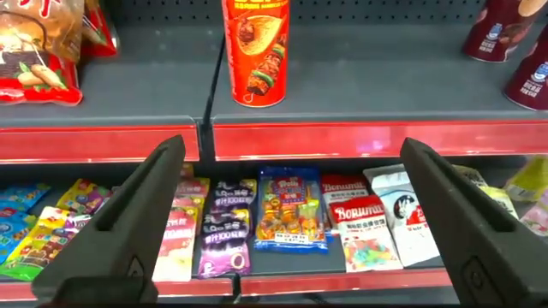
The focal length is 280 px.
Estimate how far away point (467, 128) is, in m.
0.307
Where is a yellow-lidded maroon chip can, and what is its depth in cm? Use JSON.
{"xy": [255, 17], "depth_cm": 25.6}
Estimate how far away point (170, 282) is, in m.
0.574
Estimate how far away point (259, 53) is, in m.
0.277
